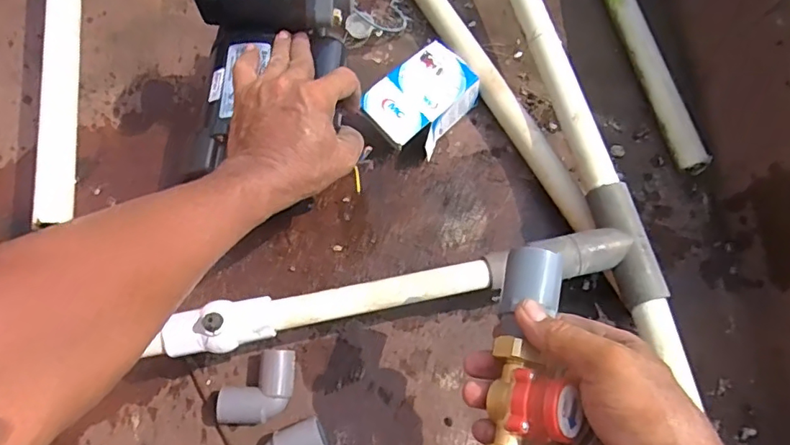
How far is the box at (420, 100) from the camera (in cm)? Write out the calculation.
Edges: (458, 55), (388, 140)
Real span ~ 12.5 cm
Apparent span = sqrt((458 - 388)**2 + (140 - 55)**2) = 110 px
Focal length ~ 530 px
Distance = focal length * real span / apparent span = 530 * 12.5 / 110 = 60.2 cm
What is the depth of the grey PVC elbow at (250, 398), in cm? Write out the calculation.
Edges: (217, 422), (294, 353)
Real span ~ 10.0 cm
Apparent span = sqrt((294 - 217)**2 + (422 - 353)**2) = 103 px
Distance = focal length * real span / apparent span = 530 * 10.0 / 103 = 51.5 cm
